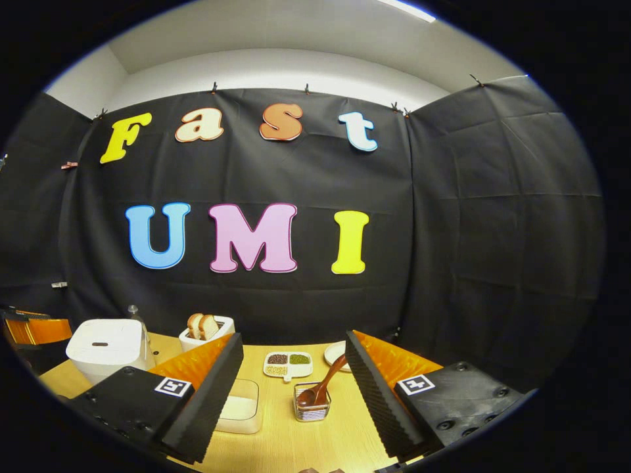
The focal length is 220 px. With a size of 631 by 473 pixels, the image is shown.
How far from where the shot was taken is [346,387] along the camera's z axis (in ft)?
1.481

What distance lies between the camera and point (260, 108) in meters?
0.801

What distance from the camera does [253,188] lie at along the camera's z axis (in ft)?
2.633

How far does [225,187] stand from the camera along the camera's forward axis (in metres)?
0.771

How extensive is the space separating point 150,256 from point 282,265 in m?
0.572

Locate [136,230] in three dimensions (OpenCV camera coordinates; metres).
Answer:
(-0.743, -0.034, 0.648)

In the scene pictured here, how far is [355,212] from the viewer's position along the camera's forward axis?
3.005ft

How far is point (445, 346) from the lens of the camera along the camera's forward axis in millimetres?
706

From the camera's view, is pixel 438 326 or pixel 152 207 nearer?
pixel 152 207

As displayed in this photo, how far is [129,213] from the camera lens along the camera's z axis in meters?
0.631

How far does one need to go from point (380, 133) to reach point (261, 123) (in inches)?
24.17

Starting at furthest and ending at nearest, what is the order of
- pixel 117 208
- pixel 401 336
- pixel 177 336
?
pixel 401 336
pixel 177 336
pixel 117 208

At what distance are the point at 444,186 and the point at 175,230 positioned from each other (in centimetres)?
122.3

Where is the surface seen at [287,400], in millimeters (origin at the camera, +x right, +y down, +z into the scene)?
(-57, 491, 391)

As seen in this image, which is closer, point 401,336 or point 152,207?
point 152,207

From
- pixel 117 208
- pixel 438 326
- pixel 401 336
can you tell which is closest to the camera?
pixel 117 208

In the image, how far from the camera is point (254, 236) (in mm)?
805

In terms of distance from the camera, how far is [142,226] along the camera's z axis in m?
0.659

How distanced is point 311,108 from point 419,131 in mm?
628

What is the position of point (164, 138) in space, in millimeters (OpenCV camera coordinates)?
(-657, -513, 667)

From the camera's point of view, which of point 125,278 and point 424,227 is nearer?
point 125,278

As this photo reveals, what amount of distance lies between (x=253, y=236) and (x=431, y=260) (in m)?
0.819

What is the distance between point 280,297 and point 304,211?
41.4 cm
